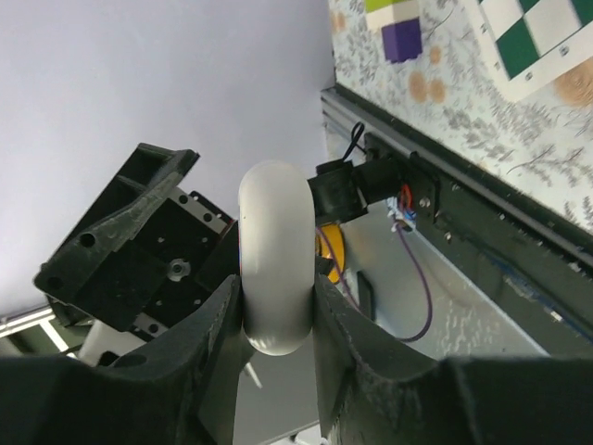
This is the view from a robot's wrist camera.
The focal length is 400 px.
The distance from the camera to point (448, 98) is 45.0 centimetres.
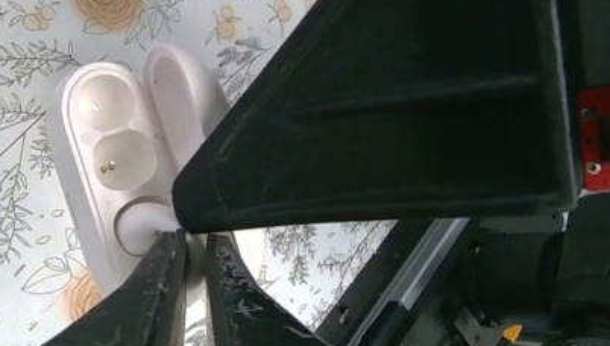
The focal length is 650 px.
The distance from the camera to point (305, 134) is 14.0 centimetres.
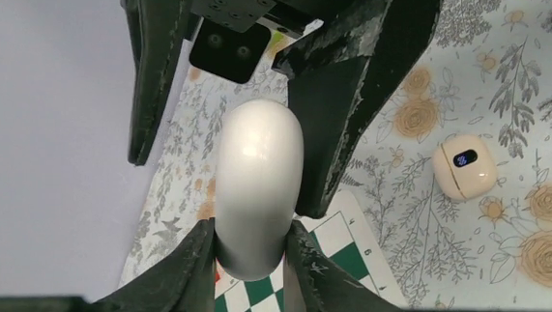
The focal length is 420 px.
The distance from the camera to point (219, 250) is 12.8 centimetres.
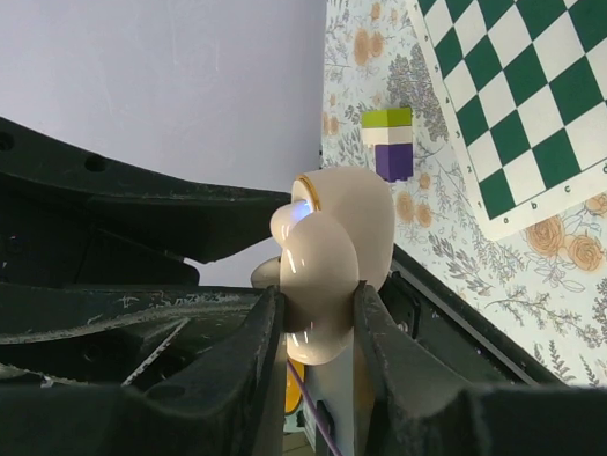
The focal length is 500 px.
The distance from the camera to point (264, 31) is 80.6 centimetres.
